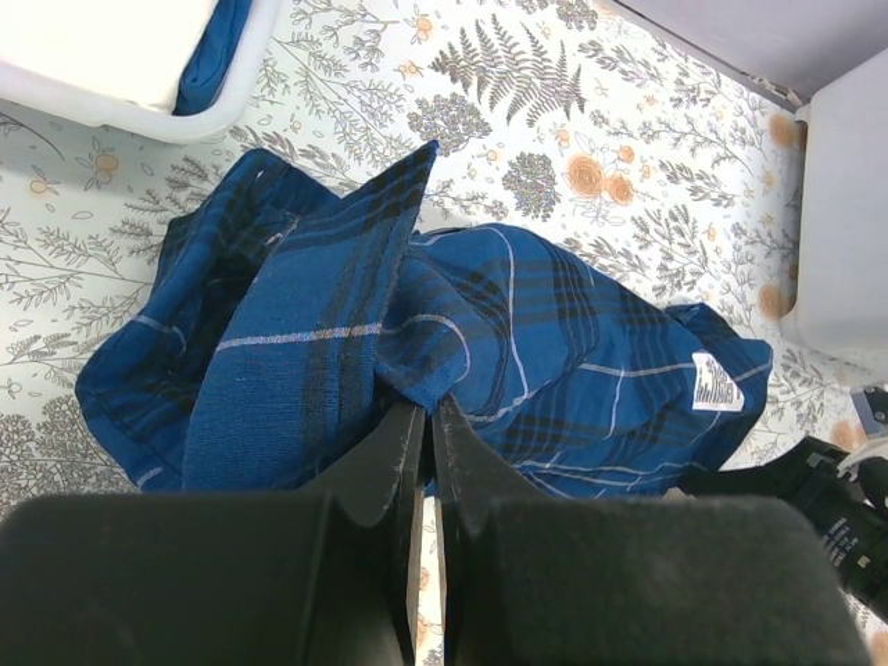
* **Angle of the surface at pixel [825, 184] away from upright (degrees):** 9
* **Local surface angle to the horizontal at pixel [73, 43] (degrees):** 17
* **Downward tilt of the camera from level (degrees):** 66
